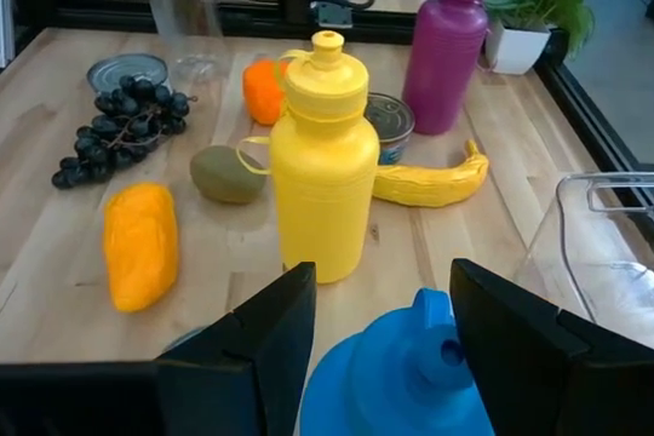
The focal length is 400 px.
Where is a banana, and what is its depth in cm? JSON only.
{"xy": [422, 187], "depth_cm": 37.9}
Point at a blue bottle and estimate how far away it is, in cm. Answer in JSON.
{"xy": [393, 388], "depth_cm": 11.3}
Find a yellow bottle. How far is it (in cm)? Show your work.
Position in the image: (325, 145)
Edge pixels: (270, 156), (377, 156)
Apparent size = 377 − 270 = 107 px
True size ≈ 6.7 cm
Distance from the camera = focal length × true size / apparent size = 400 × 6.7 / 107 = 25.0 cm
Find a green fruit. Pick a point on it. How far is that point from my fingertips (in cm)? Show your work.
Where the fingertips would meet: pixel (392, 281), depth ≈ 10.9 cm
Green fruit: pixel (228, 183), depth ≈ 35.3 cm
Ahead = object depth − fingertip depth = 35.3 − 10.9 = 24.4 cm
Right of the fingertips ≈ -12.3 cm
Down from the fingertips ≈ -4.6 cm
Straight-line distance = √(ahead² + right² + down²) = √(24.4² + (-12.3)² + (-4.6)²) = 27.7 cm
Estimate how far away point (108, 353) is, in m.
0.283
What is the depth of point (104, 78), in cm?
44.4
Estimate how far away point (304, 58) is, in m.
0.218
